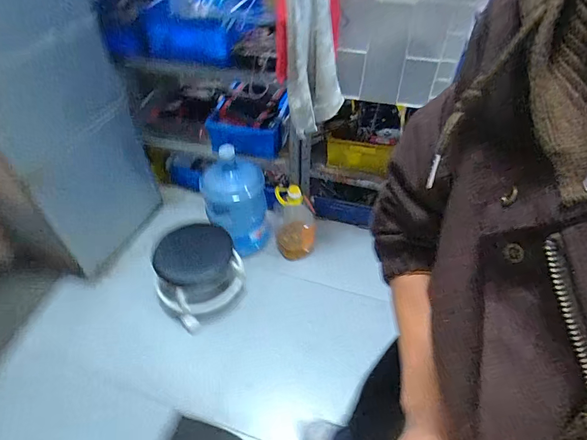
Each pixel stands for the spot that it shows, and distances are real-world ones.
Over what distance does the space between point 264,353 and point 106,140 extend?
3.493ft

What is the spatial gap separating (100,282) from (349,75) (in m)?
1.22

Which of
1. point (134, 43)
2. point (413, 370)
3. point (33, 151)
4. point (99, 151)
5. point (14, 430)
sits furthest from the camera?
point (99, 151)

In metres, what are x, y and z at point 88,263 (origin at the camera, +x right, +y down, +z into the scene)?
(-0.840, 0.180, 1.513)

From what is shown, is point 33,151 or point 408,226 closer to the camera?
point 408,226

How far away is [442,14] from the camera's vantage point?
0.95 m

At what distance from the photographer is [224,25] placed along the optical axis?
1.15 metres

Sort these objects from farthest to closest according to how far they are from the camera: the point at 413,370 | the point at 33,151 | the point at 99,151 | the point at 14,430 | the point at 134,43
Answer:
the point at 99,151 → the point at 33,151 → the point at 134,43 → the point at 14,430 → the point at 413,370

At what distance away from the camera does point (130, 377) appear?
47.14 inches

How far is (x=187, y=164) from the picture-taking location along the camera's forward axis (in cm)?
173.2

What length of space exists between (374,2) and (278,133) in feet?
2.11

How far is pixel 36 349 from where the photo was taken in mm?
1242

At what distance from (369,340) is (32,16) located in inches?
57.61

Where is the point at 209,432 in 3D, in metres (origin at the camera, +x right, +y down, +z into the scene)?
(-0.254, 0.641, 1.113)

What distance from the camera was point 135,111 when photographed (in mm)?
1508

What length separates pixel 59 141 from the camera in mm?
1412

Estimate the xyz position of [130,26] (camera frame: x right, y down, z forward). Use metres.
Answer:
(-0.516, -0.617, 1.172)

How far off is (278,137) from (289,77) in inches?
18.90

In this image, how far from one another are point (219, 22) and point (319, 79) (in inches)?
16.88

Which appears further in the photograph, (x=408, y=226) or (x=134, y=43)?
(x=134, y=43)

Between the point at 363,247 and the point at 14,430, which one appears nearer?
the point at 14,430

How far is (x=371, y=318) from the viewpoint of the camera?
4.435ft

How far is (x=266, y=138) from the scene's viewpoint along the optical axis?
1.47 meters
